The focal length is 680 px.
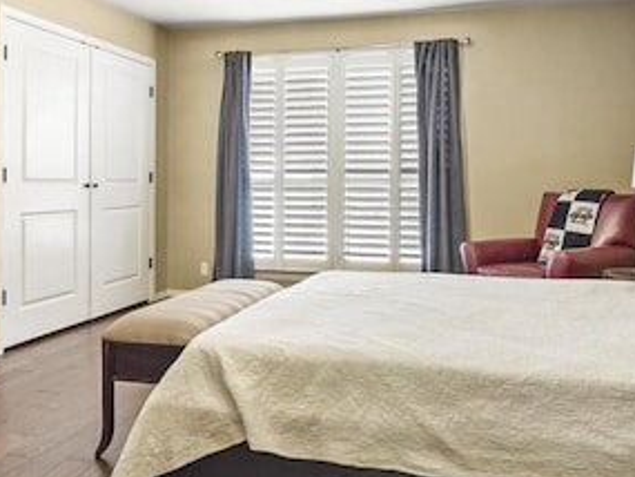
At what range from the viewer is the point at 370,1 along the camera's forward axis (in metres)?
4.95

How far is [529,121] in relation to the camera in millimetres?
5217

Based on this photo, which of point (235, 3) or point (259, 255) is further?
point (259, 255)

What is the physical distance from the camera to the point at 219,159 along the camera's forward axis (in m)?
5.74

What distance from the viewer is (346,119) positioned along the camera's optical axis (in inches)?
219

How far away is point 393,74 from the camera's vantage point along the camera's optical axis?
544 centimetres

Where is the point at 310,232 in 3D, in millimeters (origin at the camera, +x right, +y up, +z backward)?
(-65, 58, -5744)

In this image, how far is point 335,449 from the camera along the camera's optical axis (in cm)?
183

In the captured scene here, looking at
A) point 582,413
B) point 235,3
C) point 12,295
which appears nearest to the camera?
point 582,413

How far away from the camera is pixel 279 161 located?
18.8ft

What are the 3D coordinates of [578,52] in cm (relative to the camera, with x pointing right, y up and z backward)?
(194, 140, -508)

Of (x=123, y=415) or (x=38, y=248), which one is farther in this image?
(x=38, y=248)

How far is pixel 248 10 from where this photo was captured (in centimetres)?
519

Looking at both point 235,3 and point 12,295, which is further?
point 235,3

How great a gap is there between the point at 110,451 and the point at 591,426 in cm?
179

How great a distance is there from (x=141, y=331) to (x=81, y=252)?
2.67m

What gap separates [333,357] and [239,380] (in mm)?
266

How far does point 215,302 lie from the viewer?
265 cm

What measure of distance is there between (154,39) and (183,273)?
2.06m

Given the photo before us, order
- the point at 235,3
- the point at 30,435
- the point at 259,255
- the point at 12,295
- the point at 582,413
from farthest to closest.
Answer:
the point at 259,255
the point at 235,3
the point at 12,295
the point at 30,435
the point at 582,413

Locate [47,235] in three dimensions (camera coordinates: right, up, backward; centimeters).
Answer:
(-179, 3, -446)

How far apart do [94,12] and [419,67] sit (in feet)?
8.25

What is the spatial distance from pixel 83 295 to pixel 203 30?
251 centimetres
